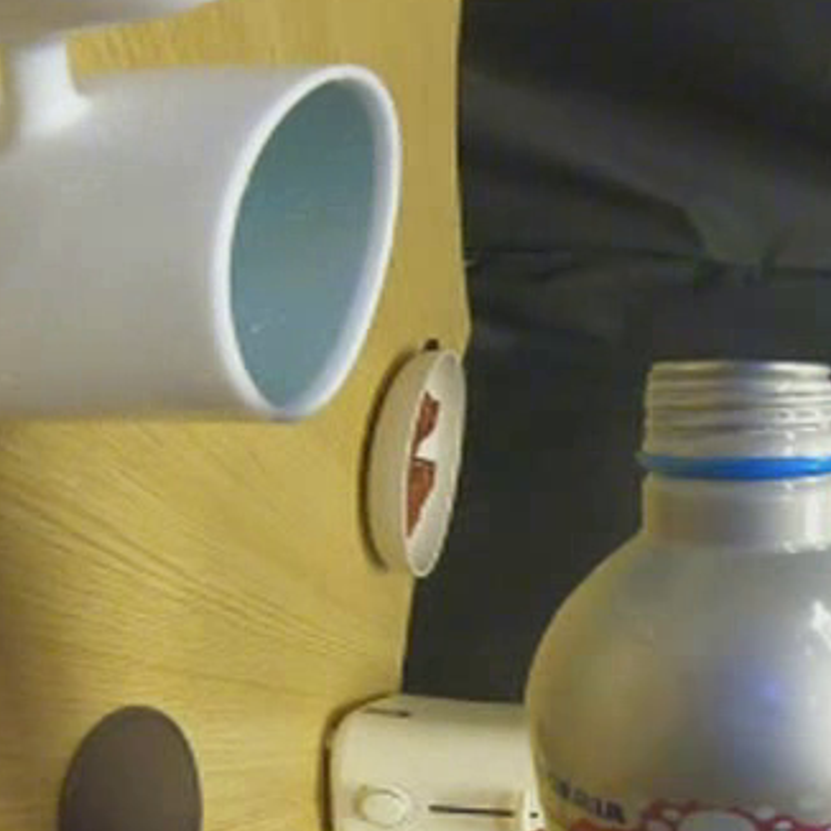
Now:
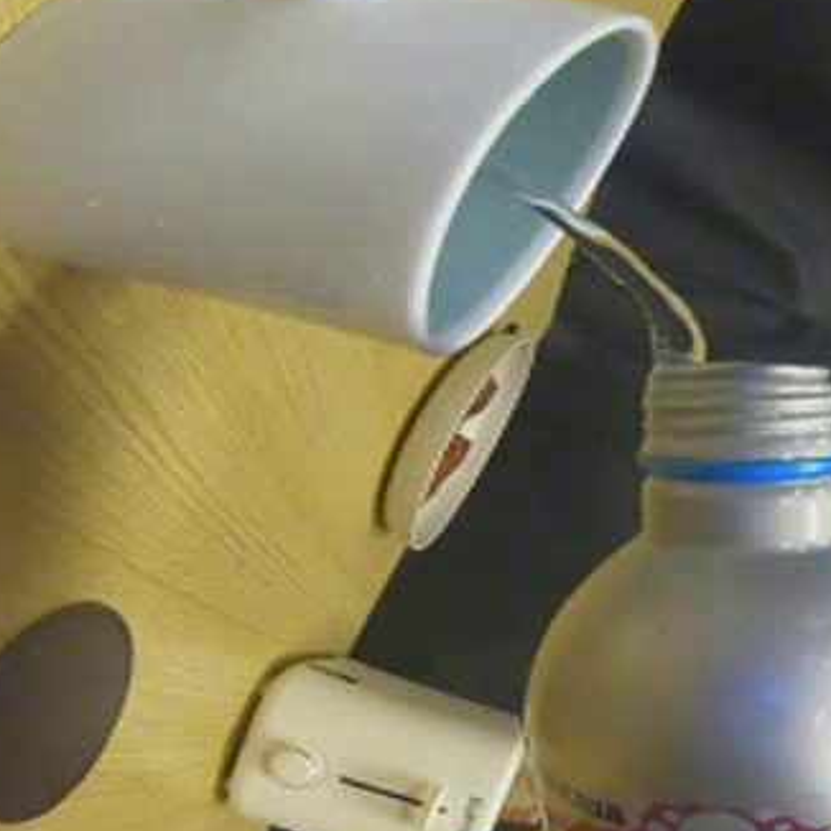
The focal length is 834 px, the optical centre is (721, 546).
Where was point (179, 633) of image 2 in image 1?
[225, 712]
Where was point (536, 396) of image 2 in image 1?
[480, 402]
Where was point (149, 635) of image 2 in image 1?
[196, 722]
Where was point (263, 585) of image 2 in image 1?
[287, 648]
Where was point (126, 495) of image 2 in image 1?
[119, 605]
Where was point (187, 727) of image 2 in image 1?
[271, 795]
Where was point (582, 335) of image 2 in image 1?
[510, 329]
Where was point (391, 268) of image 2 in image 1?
[204, 365]
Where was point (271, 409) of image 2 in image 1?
[227, 491]
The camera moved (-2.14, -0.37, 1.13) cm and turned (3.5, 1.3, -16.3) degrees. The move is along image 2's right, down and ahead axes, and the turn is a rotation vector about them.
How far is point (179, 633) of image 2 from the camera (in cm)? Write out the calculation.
Match in image 1: (225, 712)
Lens distortion: too large to triangulate
Estimated depth ~ 27.7 cm
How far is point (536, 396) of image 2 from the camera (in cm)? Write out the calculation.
Match in image 1: (480, 402)
Lens distortion: too large to triangulate
Estimated depth ~ 79.7 cm
